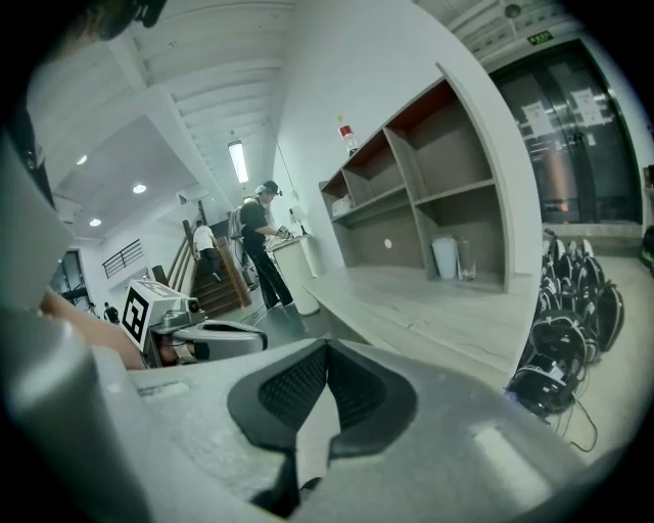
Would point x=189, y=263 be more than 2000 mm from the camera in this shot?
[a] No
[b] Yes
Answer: [b]
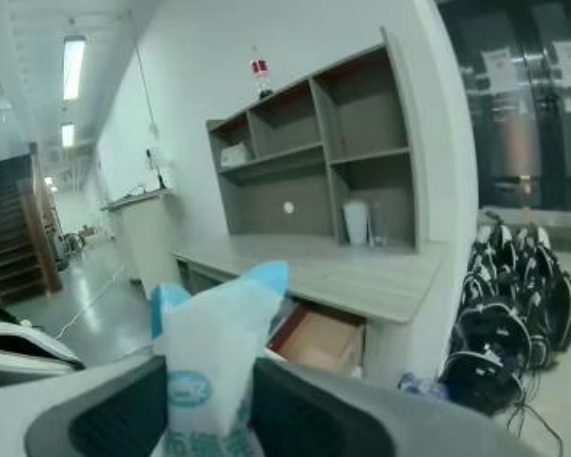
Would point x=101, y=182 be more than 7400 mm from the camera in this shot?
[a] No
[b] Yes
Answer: [a]
